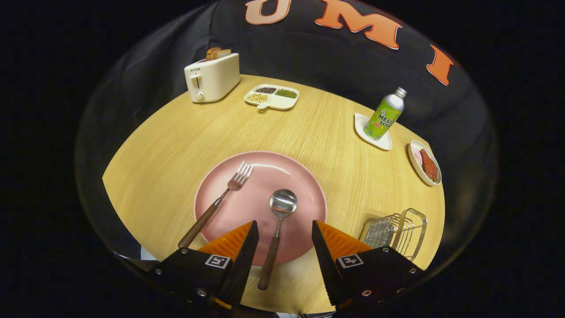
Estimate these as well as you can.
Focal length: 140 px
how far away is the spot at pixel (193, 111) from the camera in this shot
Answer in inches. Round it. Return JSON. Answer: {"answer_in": 14}
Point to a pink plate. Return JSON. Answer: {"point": [305, 186]}
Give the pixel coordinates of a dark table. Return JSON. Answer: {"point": null}
